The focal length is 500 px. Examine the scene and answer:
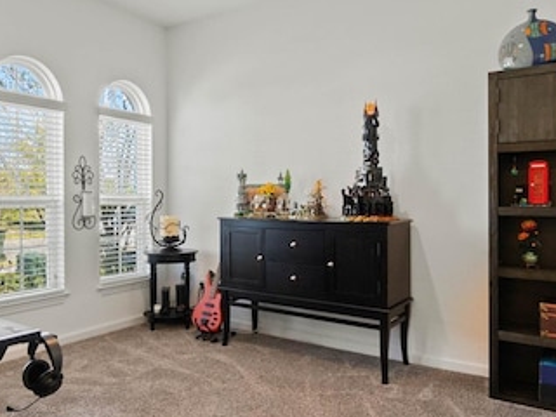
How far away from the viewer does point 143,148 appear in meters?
4.87

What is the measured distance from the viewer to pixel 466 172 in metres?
3.50

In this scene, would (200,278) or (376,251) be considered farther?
(200,278)

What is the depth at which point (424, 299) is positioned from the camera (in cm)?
368

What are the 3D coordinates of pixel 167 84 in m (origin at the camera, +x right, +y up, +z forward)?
(-1.14, 1.28, 5.05)

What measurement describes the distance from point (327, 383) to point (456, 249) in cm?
130

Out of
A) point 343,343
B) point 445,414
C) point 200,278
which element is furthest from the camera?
point 200,278

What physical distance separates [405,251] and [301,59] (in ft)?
6.00

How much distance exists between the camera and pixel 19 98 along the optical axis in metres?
3.79

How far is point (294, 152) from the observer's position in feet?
14.0

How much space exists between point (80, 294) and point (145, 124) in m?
1.73

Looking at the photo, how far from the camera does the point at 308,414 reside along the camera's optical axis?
9.38 ft

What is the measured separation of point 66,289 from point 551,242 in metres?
3.68

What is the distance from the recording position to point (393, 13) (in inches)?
149

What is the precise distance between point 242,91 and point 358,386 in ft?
8.95

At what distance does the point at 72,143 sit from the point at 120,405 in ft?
7.48

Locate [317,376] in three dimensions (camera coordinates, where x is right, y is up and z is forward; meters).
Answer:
(0.27, -1.16, 3.44)

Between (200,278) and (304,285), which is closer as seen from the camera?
(304,285)

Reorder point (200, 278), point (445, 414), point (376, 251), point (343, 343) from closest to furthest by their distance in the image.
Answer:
point (445, 414) < point (376, 251) < point (343, 343) < point (200, 278)

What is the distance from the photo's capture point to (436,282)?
11.9 ft

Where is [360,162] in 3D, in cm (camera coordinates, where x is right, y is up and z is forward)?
(65, 37, 394)

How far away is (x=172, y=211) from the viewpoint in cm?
506

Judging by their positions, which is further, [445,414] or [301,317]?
[301,317]
